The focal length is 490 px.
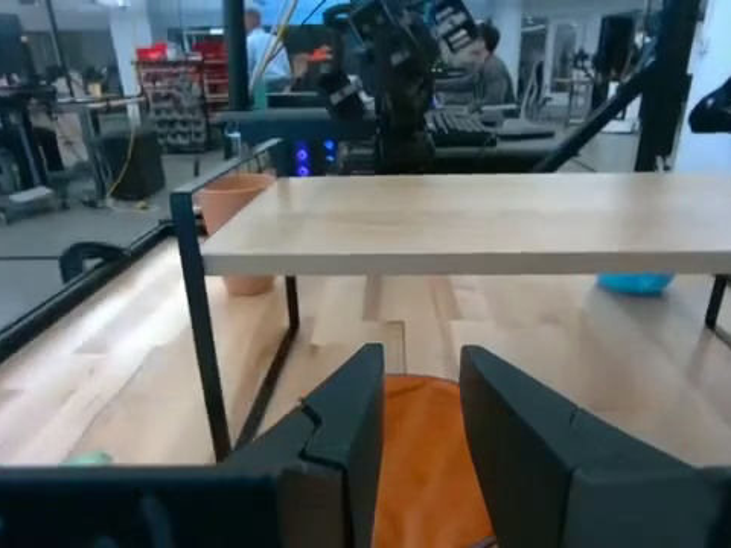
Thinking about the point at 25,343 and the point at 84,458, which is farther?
the point at 25,343

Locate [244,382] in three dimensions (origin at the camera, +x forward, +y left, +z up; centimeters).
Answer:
(41.2, 10.0, -9.1)

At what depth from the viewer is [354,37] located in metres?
0.558

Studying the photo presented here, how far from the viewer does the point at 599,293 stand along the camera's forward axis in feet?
1.769

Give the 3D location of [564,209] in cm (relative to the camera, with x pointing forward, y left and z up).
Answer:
(31.9, -13.0, 4.2)

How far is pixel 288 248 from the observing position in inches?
10.47

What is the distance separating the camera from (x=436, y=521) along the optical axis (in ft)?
0.851

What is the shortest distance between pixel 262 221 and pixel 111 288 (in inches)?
14.65

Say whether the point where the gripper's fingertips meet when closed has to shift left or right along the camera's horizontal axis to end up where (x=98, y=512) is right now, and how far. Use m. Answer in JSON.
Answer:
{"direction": "left", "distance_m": 0.033}

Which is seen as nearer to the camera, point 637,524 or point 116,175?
point 637,524

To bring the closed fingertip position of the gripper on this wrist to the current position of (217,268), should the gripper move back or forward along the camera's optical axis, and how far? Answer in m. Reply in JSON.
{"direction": "forward", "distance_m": 0.153}

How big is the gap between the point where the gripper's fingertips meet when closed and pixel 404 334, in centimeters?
36.9

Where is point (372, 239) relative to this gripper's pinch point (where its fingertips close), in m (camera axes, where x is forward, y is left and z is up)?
(0.169, 0.009, 0.039)

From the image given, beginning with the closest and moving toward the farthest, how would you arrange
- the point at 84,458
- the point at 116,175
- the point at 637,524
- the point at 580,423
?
the point at 637,524
the point at 580,423
the point at 84,458
the point at 116,175

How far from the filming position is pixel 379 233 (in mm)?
286

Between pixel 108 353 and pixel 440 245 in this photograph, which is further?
pixel 108 353

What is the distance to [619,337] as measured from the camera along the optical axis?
0.454 meters

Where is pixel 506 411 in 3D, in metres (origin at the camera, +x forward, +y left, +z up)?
(0.076, -0.022, -0.021)

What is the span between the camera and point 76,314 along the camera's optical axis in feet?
1.756

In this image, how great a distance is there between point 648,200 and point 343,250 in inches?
8.66

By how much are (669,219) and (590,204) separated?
5.1 centimetres

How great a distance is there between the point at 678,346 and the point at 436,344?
0.720 feet

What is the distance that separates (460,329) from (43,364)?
15.05 inches

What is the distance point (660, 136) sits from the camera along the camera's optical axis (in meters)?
0.709

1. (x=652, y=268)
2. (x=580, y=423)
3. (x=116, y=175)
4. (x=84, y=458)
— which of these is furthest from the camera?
(x=116, y=175)

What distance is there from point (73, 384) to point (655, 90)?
792mm

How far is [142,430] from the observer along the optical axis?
35.9 cm
